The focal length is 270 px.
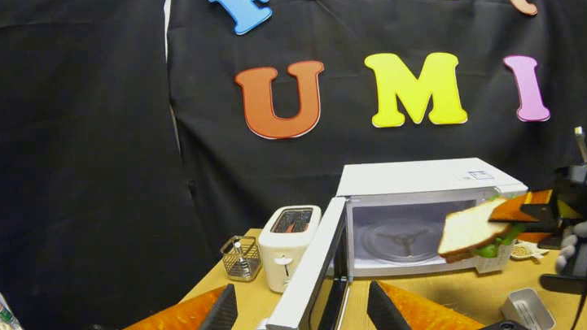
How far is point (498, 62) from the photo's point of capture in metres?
0.642

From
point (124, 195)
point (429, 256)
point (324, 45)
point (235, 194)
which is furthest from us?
point (235, 194)

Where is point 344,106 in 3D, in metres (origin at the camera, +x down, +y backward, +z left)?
(-0.218, -0.807, -0.163)

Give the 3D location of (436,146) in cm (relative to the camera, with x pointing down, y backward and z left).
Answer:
(-7.4, -76.6, -47.2)

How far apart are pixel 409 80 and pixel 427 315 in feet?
2.741

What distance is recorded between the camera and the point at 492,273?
41.7 cm

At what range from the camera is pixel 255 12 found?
0.785 meters

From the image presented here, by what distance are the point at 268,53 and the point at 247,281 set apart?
0.794 metres

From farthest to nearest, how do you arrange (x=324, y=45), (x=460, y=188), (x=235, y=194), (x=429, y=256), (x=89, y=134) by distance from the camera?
(x=235, y=194)
(x=324, y=45)
(x=89, y=134)
(x=429, y=256)
(x=460, y=188)

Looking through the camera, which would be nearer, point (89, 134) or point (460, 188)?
point (460, 188)

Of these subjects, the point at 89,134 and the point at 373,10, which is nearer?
the point at 89,134

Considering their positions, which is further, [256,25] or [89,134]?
[256,25]

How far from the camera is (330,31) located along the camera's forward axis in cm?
76.7

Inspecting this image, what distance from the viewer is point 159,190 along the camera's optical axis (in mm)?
801

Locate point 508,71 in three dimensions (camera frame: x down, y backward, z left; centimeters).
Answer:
(-39.8, -62.8, -75.2)

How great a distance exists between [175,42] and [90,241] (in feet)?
2.746

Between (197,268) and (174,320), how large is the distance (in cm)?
95.0

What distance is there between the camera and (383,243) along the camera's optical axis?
1.900 feet

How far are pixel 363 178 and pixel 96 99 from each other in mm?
810

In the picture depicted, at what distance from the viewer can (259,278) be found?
0.576m

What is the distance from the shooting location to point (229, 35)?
0.812 m

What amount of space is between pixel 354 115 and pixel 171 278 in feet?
3.055

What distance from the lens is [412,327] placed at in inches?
3.24
